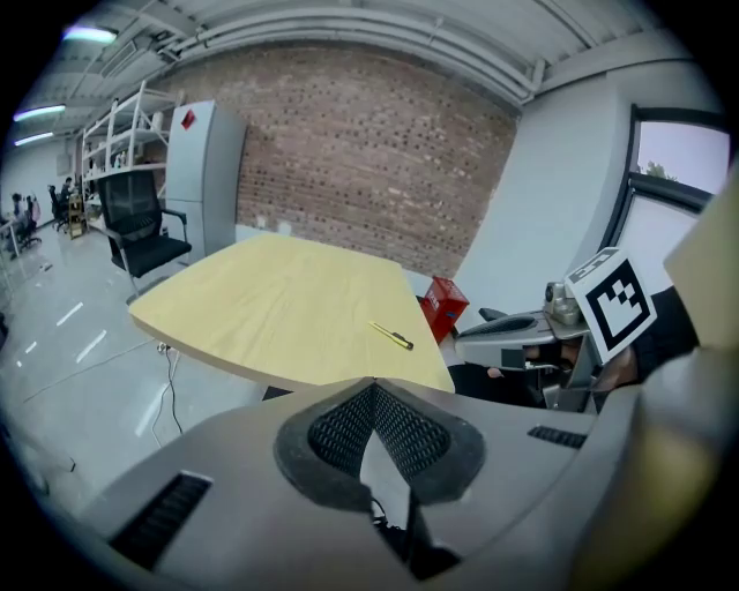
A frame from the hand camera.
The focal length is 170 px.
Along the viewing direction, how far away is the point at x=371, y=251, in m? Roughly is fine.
1.8 metres
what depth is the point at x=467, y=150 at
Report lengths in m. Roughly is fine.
1.2 metres
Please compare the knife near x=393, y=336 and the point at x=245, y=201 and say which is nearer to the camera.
the knife near x=393, y=336
